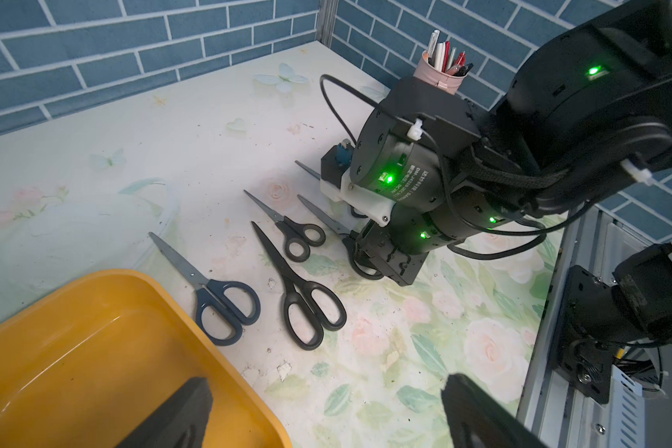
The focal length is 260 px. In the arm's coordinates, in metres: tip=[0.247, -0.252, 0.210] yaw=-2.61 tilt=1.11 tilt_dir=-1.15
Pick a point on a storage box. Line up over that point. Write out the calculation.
Storage box: pixel (60, 344)
Spot straight below the gripper: (282, 411)
Error right in the picture ≈ -0.201 m
Error up in the picture ≈ 0.044 m
Picture right, in the arm's axes = (cos(yaw), sin(yaw)) = (cos(-2.61), sin(-2.61)) = (-0.862, -0.507)
Picture up, in the arm's axes = (-sin(yaw), cos(yaw)) = (0.507, -0.862)
Move = error right × picture right + error up × picture up = -0.201 × (-0.862, -0.507) + 0.044 × (0.507, -0.862) = (0.196, 0.064) m
New position = tip + move = (0.247, -0.252) + (0.196, 0.064) = (0.443, -0.188) m
Distance to move = √(0.196² + 0.064²) = 0.206 m
Lined up before the move (within 0.02 m)? 0.206 ≥ 0.02, so no
